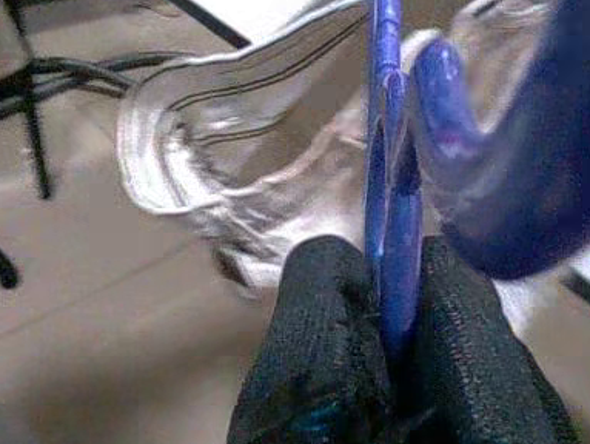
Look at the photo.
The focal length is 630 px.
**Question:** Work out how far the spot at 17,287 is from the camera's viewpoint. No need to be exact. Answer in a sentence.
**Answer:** The camera depth at the spot at 17,287 is 44 in.

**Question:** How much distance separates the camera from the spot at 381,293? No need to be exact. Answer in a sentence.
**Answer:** The camera depth at the spot at 381,293 is 3 in.

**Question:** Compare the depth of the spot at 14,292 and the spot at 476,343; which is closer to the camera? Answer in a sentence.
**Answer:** Measured from the camera, the closer of the spot at 14,292 and the spot at 476,343 is the spot at 476,343.

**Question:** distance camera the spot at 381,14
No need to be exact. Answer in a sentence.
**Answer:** The distance between the lens and the spot at 381,14 is 5 in.

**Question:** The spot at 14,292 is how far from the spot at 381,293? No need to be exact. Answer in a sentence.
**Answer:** The actual distance between the spot at 381,293 and the spot at 14,292 is close to 45 in.

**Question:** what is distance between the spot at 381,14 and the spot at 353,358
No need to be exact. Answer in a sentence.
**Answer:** The estimated distance from the spot at 353,358 to the spot at 381,14 is 3 in.

